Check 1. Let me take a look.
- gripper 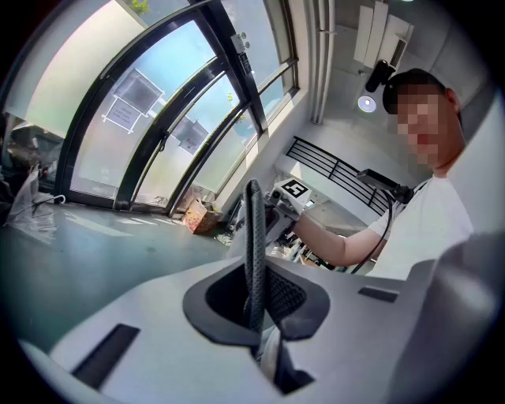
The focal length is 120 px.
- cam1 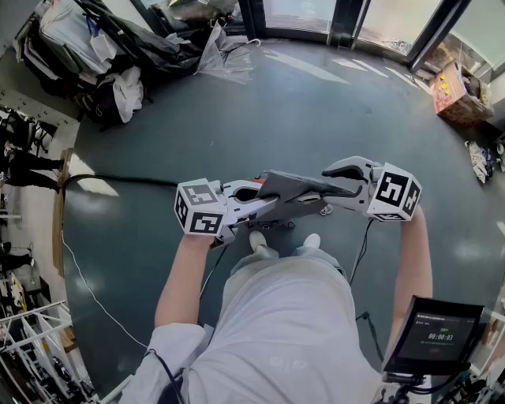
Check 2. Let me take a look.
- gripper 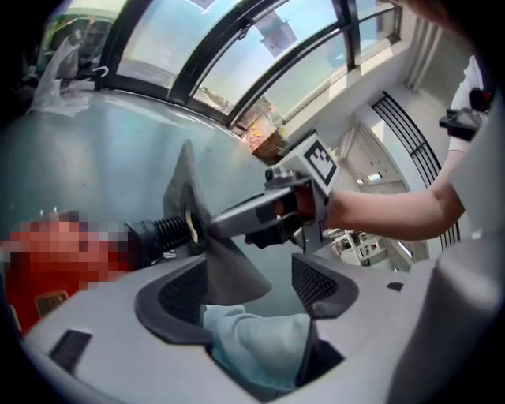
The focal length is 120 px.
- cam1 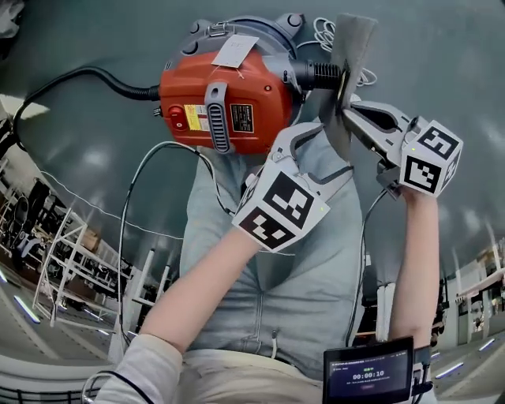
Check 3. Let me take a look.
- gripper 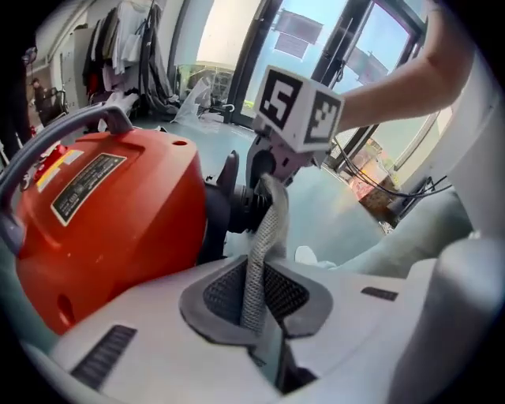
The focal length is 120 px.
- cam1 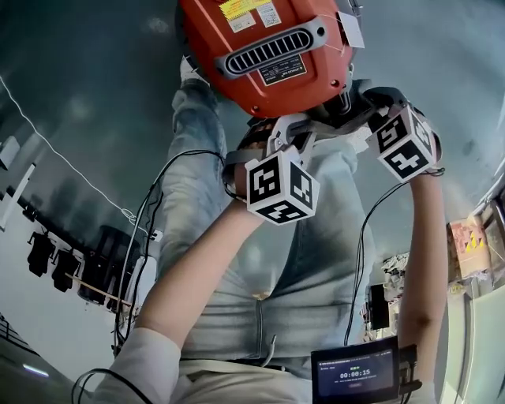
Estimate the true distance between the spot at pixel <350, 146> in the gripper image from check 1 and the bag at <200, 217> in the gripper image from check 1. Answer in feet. 16.1
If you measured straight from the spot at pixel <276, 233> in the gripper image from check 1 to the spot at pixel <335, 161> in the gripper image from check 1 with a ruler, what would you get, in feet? 13.9
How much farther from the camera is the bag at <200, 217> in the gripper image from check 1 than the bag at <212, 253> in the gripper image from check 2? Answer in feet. 5.2
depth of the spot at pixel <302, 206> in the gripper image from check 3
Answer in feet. 2.4
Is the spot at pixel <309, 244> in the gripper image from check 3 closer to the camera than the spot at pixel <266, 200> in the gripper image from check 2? nope
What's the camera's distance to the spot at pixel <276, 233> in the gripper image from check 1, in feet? 1.0
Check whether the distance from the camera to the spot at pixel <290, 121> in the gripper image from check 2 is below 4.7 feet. nope
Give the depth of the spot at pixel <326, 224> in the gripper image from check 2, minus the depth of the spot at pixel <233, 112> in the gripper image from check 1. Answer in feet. -4.2
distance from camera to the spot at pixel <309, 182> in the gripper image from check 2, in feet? 0.4
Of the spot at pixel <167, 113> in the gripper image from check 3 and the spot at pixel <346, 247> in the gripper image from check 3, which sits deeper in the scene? spot at pixel <167, 113> in the gripper image from check 3
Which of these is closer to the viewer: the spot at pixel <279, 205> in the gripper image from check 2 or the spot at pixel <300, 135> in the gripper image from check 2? spot at pixel <279, 205> in the gripper image from check 2
